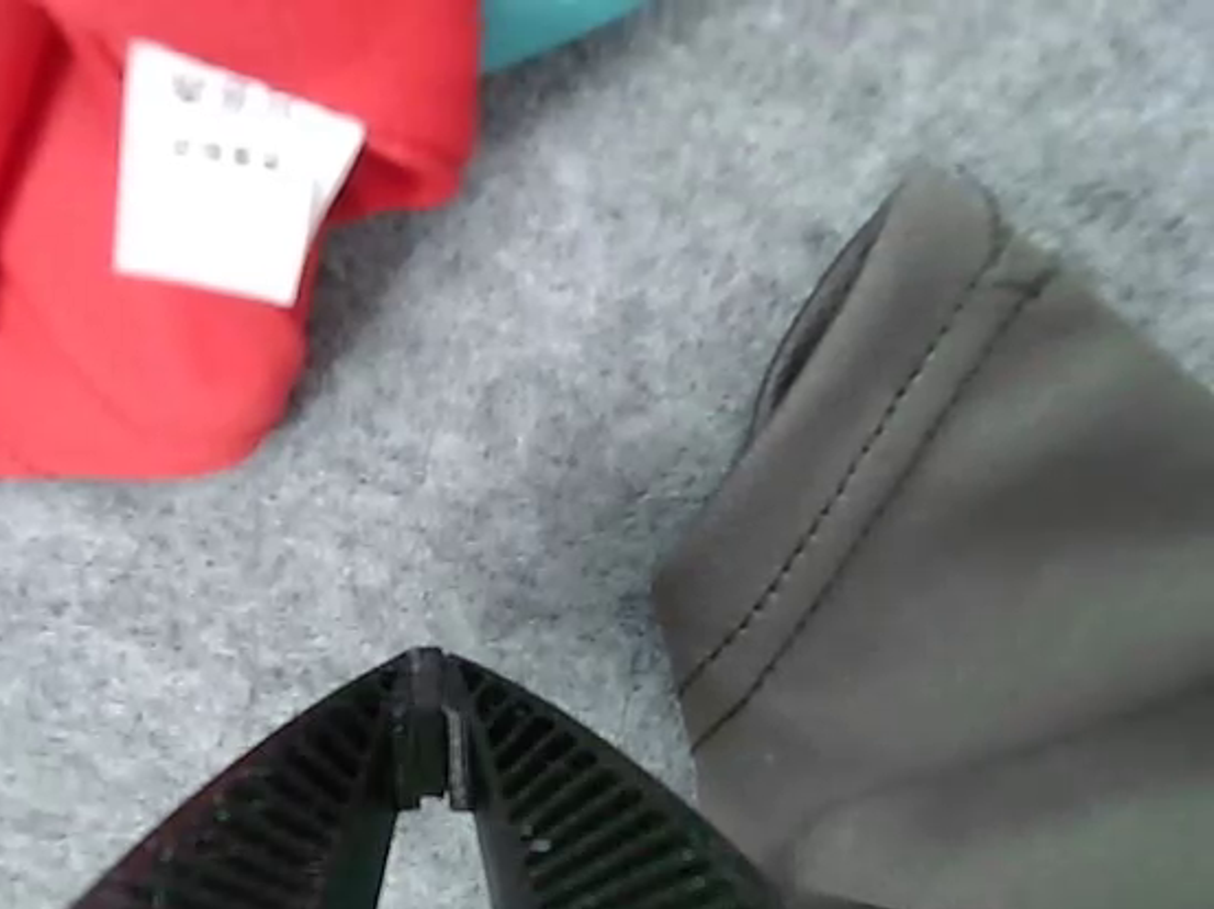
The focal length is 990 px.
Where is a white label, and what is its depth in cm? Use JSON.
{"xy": [235, 165], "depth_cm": 7.6}
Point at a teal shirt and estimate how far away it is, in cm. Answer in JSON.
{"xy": [523, 38], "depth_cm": 9.6}
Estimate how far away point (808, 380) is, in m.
0.12
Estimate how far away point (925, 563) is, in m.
0.13
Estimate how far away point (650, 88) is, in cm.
10.9
